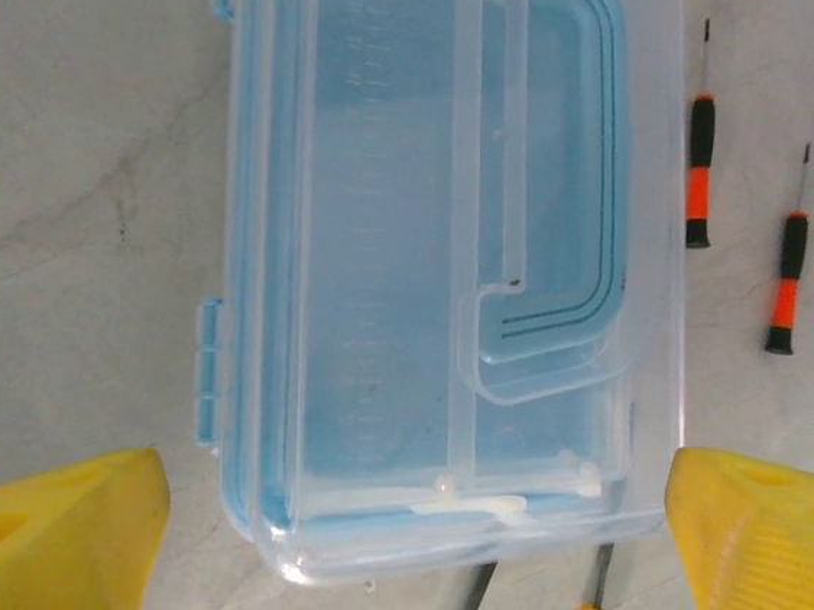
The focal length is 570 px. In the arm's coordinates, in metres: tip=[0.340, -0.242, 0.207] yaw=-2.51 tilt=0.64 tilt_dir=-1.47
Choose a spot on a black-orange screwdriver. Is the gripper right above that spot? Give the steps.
Black-orange screwdriver: at (778, 343)
Spot straight below the gripper: (274, 374)
Gap right in the image ≈ 0.313 m
Gap up in the image ≈ 0.008 m
Image right, in the arm's axes = (cos(yaw), sin(yaw)) = (cos(-2.51), sin(-2.51)) = (-0.807, -0.590)
Image up, in the arm's axes = (-sin(yaw), cos(yaw)) = (0.590, -0.807)
Move = gap right * image right + gap up * image up = 0.313 * (-0.807, -0.590) + 0.008 * (0.590, -0.807) = (-0.248, -0.191) m
New position = tip + move = (0.340, -0.242) + (-0.248, -0.191) = (0.092, -0.433) m
Length of the move = sqrt((-0.248)^2 + (-0.191)^2) = 0.313 m
Lined up (within 0.02 m)? 0.313 >= 0.02, so no
